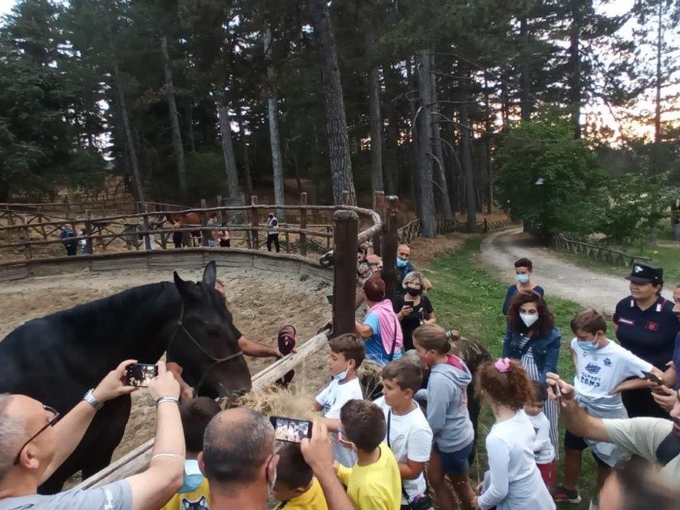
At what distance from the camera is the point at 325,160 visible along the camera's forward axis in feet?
103

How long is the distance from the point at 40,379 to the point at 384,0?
13.7 metres

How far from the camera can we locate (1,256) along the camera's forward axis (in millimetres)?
14419

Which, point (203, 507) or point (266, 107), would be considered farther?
point (266, 107)

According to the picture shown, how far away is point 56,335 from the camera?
278 centimetres

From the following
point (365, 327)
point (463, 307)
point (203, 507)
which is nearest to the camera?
point (203, 507)

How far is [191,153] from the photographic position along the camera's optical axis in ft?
101

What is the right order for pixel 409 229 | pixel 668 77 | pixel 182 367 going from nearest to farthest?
1. pixel 182 367
2. pixel 409 229
3. pixel 668 77

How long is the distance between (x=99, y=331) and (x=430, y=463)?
2185mm

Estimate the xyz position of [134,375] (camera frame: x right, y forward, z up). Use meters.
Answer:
(-0.87, 2.04, -0.51)

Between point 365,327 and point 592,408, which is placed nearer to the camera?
point 592,408

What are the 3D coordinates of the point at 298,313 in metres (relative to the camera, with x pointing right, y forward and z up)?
(-0.66, 7.59, -0.90)

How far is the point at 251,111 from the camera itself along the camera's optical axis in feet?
103

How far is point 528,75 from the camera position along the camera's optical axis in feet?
90.9

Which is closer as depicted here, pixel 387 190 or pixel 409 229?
pixel 409 229

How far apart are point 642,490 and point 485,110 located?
33.2m

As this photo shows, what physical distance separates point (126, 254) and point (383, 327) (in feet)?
32.4

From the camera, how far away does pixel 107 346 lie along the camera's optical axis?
113 inches

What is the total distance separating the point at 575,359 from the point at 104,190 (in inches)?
1261

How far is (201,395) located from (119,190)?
34259 mm

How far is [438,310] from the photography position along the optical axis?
8.21 m

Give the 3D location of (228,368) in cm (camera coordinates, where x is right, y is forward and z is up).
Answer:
(-70, 302, -70)

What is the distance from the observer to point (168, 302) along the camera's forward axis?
118 inches
